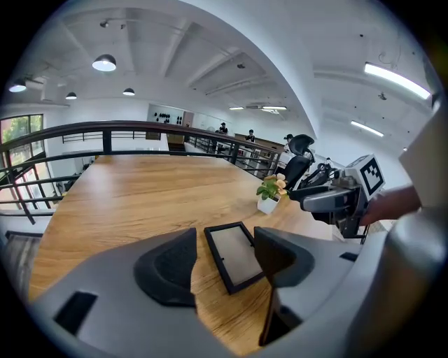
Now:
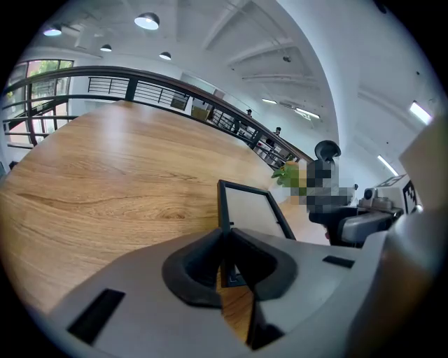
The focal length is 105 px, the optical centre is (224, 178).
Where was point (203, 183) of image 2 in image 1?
[203, 223]
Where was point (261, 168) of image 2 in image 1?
[247, 183]
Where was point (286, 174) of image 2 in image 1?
[268, 188]
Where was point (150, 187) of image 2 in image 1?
hidden
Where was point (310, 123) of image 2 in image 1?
[279, 116]
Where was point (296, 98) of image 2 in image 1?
[260, 98]
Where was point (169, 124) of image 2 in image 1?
[153, 170]
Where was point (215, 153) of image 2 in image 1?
[203, 187]
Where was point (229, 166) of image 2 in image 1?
[218, 196]
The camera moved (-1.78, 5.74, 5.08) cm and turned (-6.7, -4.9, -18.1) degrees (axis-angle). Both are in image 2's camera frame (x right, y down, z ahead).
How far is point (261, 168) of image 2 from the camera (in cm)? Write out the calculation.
Same point in image 1: (247, 183)
Lens distortion: small
With the camera's turn undone = (247, 183) rotated by (6.7, 4.9, 18.1) degrees = (256, 179)
Shift in y = 179 - 168 = 11 px
Pixels from centre = 179 - 178 = 1 px
Depth = (focal length * move down - pixels from centre * move ahead) / shift = (105 * 5.74 - 1 * 5.08) / 11 = (602.7 - 5.08) / 11 = 597.62 / 11 = 54.3 cm
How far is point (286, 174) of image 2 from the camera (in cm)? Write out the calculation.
Same point in image 1: (268, 188)
Lens distortion: too large to triangulate
Depth ~ 28.2 cm
